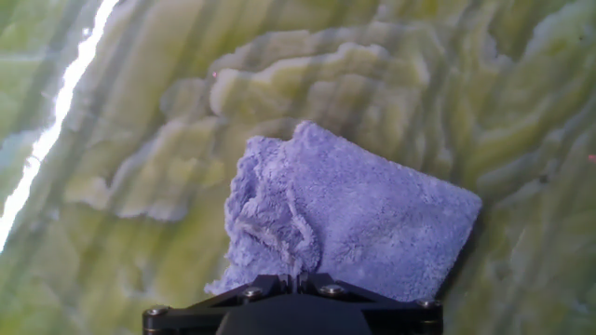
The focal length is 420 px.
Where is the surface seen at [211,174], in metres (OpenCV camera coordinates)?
(-0.059, 0.007, 0.280)

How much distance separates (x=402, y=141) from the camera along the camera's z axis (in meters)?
0.282

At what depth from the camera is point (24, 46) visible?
277 mm

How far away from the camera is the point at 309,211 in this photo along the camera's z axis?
0.226 m

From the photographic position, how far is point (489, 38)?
0.280 meters

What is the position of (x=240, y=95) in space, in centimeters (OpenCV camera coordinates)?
(-4.0, -4.6, 28.0)

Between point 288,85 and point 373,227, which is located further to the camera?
point 288,85

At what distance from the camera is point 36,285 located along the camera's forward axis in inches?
11.22

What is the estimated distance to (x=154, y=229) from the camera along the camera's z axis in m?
0.281

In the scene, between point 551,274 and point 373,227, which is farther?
point 551,274

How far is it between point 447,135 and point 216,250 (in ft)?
0.567

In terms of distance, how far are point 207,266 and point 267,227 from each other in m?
0.080

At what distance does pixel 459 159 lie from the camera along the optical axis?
0.927ft

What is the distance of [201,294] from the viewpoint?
28.3 centimetres

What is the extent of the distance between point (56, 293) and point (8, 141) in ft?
0.348

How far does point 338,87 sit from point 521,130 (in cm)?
12.6

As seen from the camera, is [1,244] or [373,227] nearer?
[373,227]

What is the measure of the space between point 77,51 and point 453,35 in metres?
0.248

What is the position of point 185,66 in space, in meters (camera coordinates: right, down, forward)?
(-0.076, -0.064, 0.278)

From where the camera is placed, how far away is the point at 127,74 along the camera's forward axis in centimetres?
27.7

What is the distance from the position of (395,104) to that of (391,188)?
0.075 metres
